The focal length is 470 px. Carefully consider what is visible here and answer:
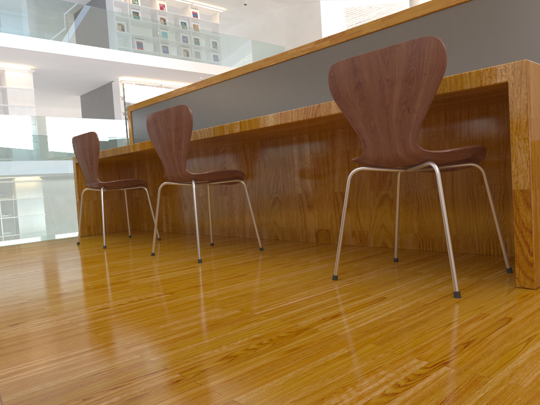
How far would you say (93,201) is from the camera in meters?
3.61

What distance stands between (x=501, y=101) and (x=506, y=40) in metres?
0.26

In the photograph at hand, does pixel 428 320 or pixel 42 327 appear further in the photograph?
pixel 42 327

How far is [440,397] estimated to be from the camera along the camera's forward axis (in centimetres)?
69

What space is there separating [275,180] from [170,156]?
0.66 metres

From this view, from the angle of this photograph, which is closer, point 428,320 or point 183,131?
point 428,320

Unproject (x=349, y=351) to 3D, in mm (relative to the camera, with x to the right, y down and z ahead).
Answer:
(151, 284, 891)

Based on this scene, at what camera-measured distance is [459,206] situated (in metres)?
1.84

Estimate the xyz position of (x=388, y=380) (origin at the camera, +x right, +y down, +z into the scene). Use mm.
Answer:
(191, 287, 755)

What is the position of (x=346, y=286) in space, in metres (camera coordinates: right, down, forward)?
(0.23, 0.25, 1.42)

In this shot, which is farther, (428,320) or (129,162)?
(129,162)

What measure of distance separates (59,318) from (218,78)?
2039 millimetres

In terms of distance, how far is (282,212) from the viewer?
2.57 metres

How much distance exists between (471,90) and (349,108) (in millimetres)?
350

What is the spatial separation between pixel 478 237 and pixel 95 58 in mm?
8301

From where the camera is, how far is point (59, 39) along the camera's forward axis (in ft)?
26.9

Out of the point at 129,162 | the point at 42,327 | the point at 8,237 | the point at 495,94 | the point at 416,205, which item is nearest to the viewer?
the point at 42,327

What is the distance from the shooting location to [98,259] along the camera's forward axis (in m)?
2.31

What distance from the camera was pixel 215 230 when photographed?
3.04 meters

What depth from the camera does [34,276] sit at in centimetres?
194

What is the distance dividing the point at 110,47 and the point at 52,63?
1074 mm

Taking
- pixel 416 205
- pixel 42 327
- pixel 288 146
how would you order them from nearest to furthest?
pixel 42 327
pixel 416 205
pixel 288 146

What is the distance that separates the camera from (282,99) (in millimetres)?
2566
